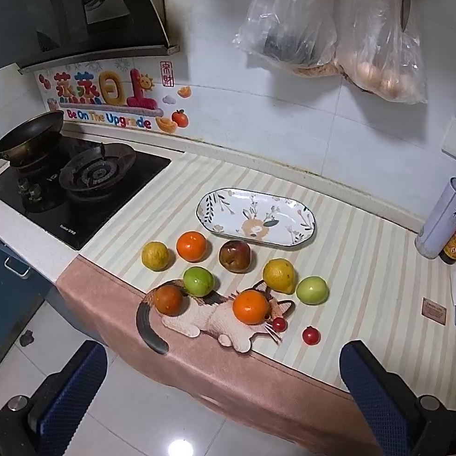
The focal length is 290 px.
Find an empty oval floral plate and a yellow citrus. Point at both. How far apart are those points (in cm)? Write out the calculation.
Empty oval floral plate: pixel (256, 218), depth ~ 67.7 cm
Yellow citrus: pixel (279, 274), depth ~ 52.8 cm
Offset in the image plane ~ 13.0 cm
Depth offset = 67.7 - 52.8 = 14.9 cm
Total distance = sqrt(offset in the image plane**2 + depth offset**2) = sqrt(13.0**2 + 14.9**2) = 19.8 cm
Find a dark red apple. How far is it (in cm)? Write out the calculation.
Pixel: (235, 256)
Edge pixels: (218, 255), (251, 258)
Size in pixels = sqrt((251 - 218)**2 + (258 - 255)**2) = 33 px
True size ~ 6.5 cm
Distance from the camera = focal length * true size / size in pixels = 290 * 6.5 / 33 = 57.1 cm
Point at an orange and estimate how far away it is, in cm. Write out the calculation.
Pixel: (250, 307)
Edge pixels: (239, 294), (263, 321)
Size in pixels = sqrt((263 - 239)**2 + (321 - 294)**2) = 36 px
True size ~ 6.6 cm
Distance from the camera = focal length * true size / size in pixels = 290 * 6.6 / 36 = 53.2 cm
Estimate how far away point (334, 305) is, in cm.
54.0
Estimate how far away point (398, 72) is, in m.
0.346
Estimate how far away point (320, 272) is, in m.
0.590
